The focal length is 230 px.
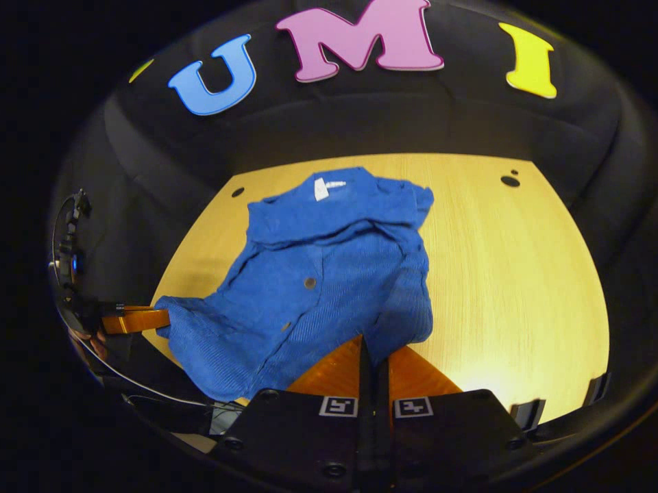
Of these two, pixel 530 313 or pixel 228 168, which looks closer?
pixel 530 313

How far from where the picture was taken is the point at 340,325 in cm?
31.1

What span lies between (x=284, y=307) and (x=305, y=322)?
0.173 ft

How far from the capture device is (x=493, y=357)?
20.7cm

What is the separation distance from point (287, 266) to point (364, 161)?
0.430 m

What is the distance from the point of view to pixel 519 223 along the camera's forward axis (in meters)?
0.331

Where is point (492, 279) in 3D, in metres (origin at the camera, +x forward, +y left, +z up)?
(0.286, -0.268, -0.063)

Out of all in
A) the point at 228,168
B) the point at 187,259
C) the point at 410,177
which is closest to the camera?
the point at 410,177

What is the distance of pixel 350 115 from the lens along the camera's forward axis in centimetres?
50.3

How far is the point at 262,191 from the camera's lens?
676 millimetres

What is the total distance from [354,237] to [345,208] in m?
0.094

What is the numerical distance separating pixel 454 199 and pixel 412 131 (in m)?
0.266

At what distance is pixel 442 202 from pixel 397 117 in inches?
11.78

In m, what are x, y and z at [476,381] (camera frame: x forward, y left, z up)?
(0.196, -0.193, -0.215)

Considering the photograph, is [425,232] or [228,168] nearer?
[425,232]

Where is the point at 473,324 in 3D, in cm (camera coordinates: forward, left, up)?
(25.4, -20.9, -13.4)

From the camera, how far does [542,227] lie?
0.994ft

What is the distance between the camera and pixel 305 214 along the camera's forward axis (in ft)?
1.645

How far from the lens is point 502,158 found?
475mm

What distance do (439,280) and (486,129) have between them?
20.12 inches

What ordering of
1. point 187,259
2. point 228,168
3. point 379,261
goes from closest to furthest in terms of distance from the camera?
point 379,261 < point 187,259 < point 228,168

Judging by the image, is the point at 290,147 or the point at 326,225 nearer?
the point at 326,225

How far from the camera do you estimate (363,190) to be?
0.519m
